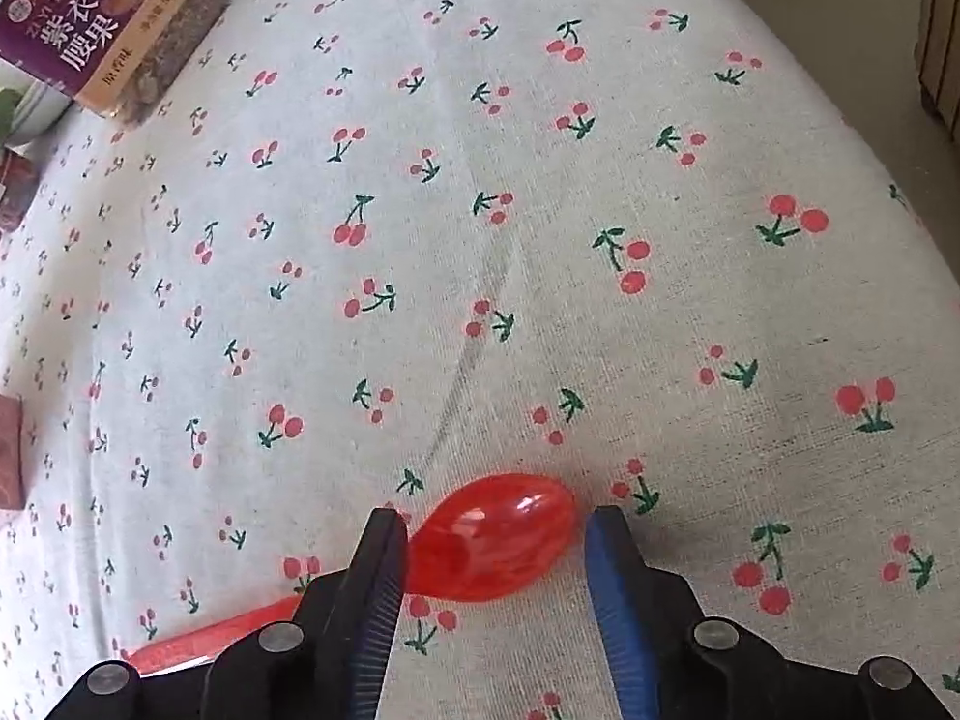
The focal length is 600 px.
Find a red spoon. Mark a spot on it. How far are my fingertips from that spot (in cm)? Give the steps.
Where the fingertips would meet: at (502, 536), depth ≈ 12.9 cm
Red spoon: at (501, 528), depth ≈ 12.3 cm
Forward = object depth - fingertip depth = 12.3 - 12.9 = -0.6 cm
Right of the fingertips ≈ 0.0 cm
Down from the fingertips ≈ -0.3 cm
Straight-line distance = √(forward² + right² + down²) = √((-0.6)² + 0.0² + (-0.3)²) = 0.7 cm
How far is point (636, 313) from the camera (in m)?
0.133
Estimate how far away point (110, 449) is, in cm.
20.7
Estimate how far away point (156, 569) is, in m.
0.181
